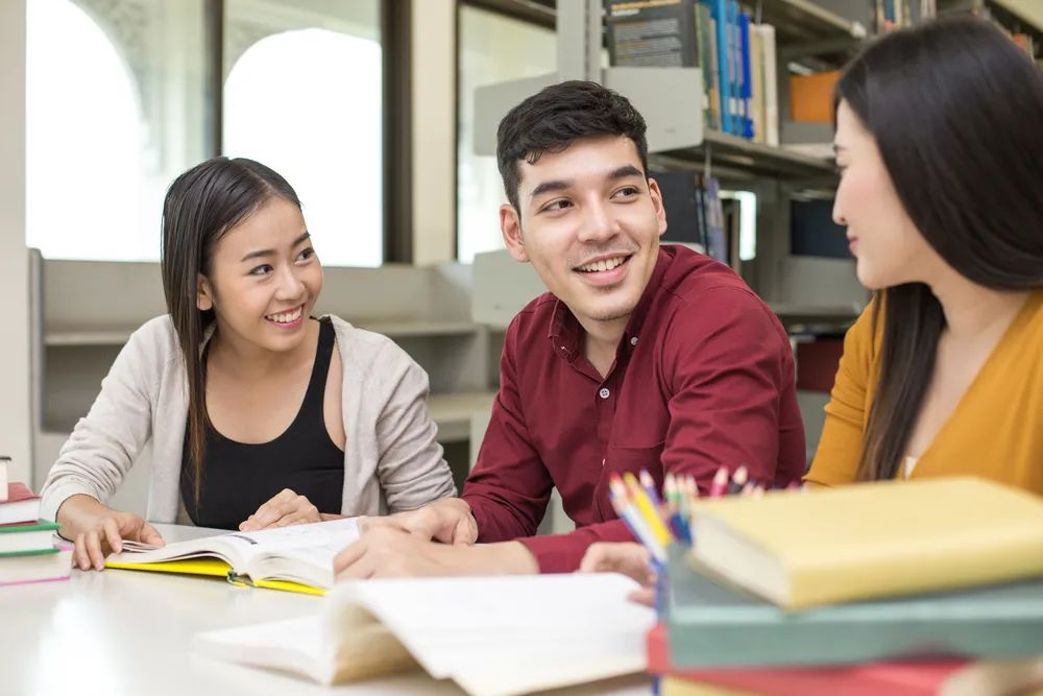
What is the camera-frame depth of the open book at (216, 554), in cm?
112.5
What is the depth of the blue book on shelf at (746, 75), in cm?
291.4
